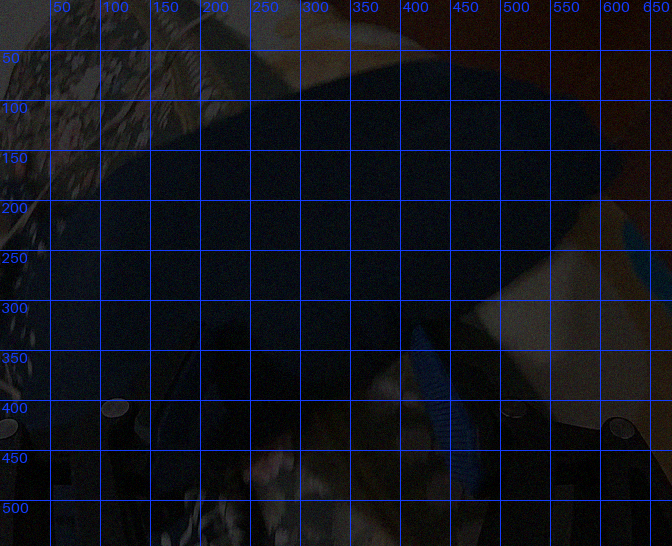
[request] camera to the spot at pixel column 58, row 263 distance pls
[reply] 161 millimetres
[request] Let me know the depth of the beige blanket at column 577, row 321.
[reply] 113 millimetres
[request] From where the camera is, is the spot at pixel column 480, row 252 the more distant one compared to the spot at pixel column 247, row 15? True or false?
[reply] False
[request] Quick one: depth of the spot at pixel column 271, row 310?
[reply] 119 millimetres
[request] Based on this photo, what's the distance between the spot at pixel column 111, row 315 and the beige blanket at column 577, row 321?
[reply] 165 millimetres
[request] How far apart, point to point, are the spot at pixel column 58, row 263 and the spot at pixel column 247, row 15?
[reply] 249 millimetres
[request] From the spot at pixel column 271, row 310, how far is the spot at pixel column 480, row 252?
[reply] 67 millimetres
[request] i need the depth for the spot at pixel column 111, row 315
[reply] 131 millimetres
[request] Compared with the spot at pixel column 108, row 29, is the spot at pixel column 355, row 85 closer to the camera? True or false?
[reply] True
